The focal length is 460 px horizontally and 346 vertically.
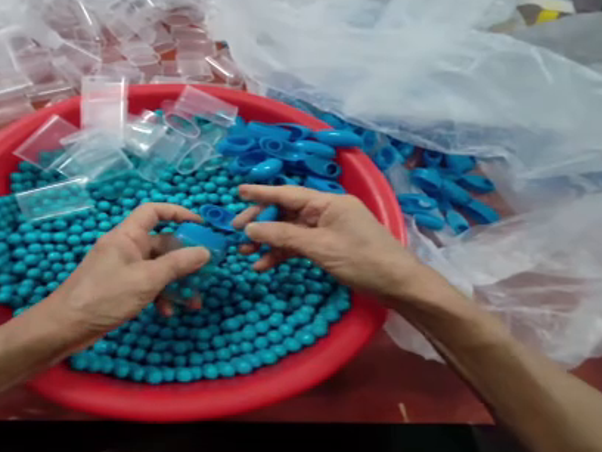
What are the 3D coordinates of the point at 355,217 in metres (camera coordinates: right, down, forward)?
(0.028, -0.008, 0.276)

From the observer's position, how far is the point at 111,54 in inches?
20.24

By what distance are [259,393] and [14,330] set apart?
5.90 inches

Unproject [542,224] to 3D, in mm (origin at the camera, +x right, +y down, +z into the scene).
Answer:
(216, -7, 477)

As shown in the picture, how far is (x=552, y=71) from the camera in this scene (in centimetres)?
33.5

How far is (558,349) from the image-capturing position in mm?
423

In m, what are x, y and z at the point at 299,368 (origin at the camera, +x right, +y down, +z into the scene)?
(-0.005, 0.114, 0.308)

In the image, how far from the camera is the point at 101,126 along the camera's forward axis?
34.1cm

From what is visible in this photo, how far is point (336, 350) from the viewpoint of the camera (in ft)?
1.033

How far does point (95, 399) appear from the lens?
26.2 centimetres

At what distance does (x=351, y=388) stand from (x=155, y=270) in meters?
0.244

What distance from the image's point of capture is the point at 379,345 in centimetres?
45.2

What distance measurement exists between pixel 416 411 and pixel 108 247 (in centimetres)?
31.8

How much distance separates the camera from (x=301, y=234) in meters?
0.280

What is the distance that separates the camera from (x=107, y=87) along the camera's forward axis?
13.54 inches
